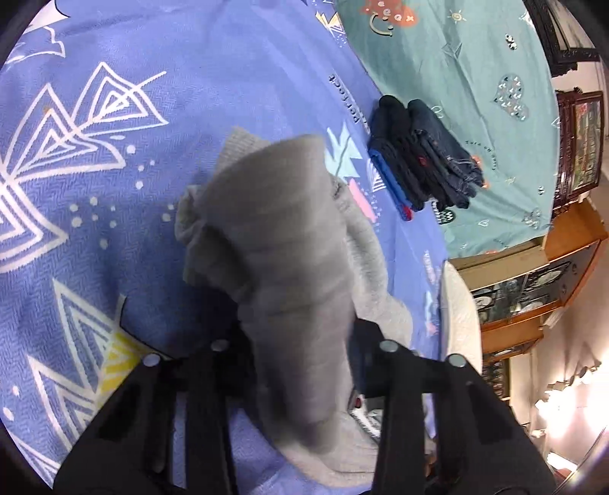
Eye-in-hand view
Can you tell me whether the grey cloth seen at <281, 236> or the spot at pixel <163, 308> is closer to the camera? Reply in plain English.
Closer: the grey cloth seen at <281, 236>
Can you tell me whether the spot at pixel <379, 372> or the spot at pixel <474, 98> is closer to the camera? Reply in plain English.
Closer: the spot at pixel <379, 372>
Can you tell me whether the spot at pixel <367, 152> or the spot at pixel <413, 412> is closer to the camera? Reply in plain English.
Closer: the spot at pixel <413, 412>
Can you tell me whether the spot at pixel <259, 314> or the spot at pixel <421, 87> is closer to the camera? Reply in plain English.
Closer: the spot at pixel <259, 314>
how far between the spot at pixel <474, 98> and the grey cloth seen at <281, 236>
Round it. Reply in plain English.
That's roughly 0.75 m.
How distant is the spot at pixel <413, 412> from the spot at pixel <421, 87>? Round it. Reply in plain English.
It comes to 0.71 m.
